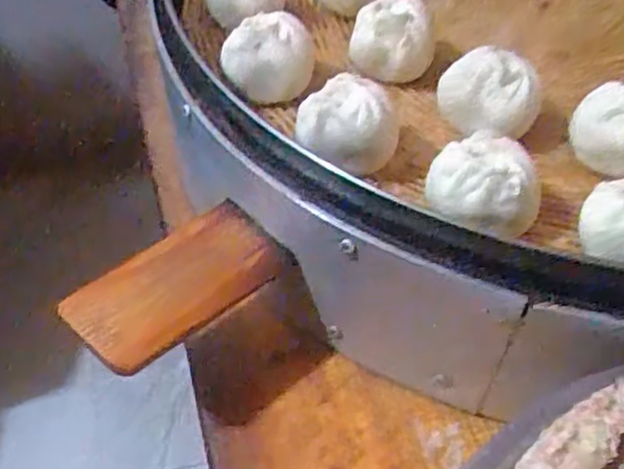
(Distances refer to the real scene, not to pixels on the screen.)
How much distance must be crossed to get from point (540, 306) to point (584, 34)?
19.3cm

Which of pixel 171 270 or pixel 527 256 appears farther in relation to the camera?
pixel 171 270

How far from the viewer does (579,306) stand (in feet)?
0.770

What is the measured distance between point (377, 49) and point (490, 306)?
133 mm

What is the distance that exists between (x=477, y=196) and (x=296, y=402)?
121 mm

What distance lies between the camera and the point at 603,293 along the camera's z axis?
231mm

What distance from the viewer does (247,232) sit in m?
0.295

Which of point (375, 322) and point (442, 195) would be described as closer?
point (442, 195)

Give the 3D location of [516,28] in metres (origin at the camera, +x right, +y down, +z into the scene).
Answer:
(0.107, -0.108, 0.376)

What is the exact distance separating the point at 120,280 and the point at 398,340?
117 mm

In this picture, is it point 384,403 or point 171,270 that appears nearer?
point 171,270

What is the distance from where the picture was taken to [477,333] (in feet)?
0.857

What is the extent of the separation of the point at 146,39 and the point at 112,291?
0.854 ft

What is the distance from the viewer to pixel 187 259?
0.926 feet

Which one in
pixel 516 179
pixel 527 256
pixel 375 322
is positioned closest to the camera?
pixel 527 256

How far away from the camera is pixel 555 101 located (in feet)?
1.135

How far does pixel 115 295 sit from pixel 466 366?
0.464ft

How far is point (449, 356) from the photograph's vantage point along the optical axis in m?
0.281

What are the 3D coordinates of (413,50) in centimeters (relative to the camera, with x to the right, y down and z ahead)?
(4.6, -8.4, 32.3)

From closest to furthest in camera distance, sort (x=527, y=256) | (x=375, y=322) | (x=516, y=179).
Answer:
(x=527, y=256), (x=516, y=179), (x=375, y=322)

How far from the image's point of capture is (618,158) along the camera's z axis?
0.290 metres

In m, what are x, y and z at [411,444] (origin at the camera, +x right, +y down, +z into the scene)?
(0.042, 0.089, 0.297)

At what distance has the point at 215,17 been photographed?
14.62 inches
